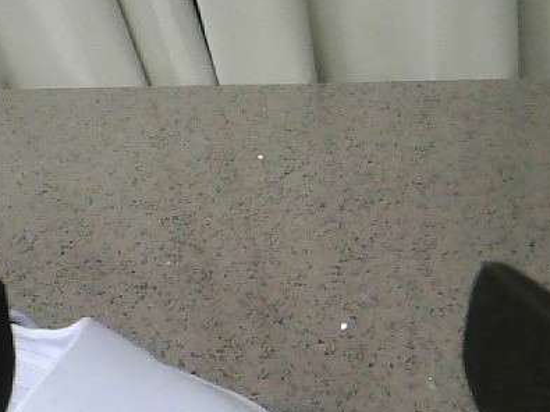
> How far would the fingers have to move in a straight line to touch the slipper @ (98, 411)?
173 millimeters.
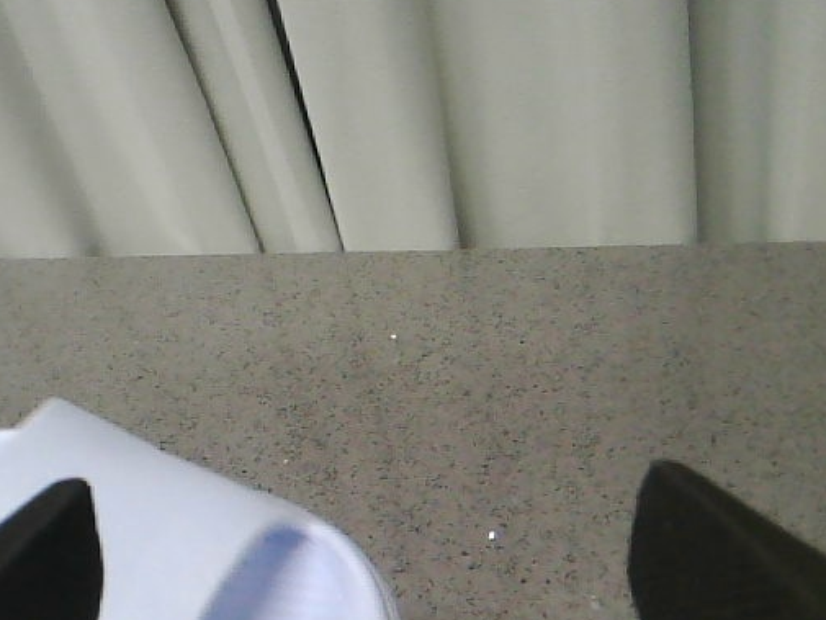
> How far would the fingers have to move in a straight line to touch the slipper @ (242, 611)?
124 millimeters.
